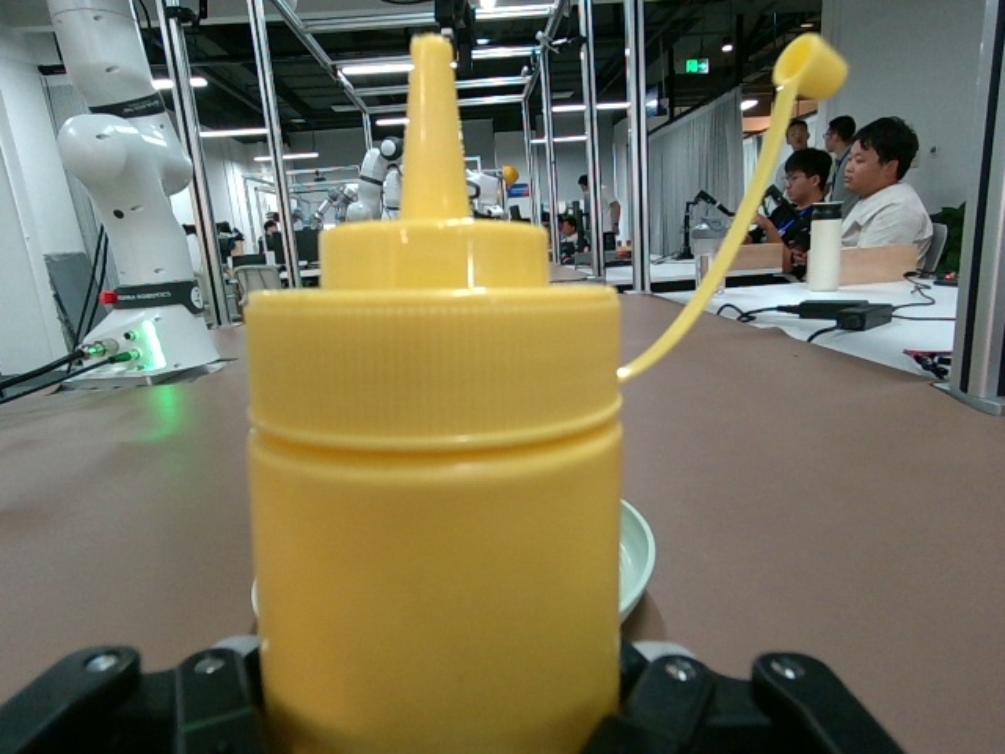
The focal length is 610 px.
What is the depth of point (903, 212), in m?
2.090
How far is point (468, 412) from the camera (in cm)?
7.4
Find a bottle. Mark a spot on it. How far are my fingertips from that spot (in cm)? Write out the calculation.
Where the fingertips would meet: at (466, 600), depth: about 16.4 cm
Bottle: at (437, 479), depth: about 7.4 cm
Forward = object depth - fingertip depth = 7.4 - 16.4 = -9.0 cm
Right of the fingertips: about 0.2 cm
Down from the fingertips: about -4.8 cm
Straight-line distance = sqrt(forward^2 + right^2 + down^2) = sqrt((-9.0)^2 + 0.2^2 + (-4.8)^2) = 10.2 cm
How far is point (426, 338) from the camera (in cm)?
7.2
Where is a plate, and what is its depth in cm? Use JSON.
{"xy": [636, 556], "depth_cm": 30.5}
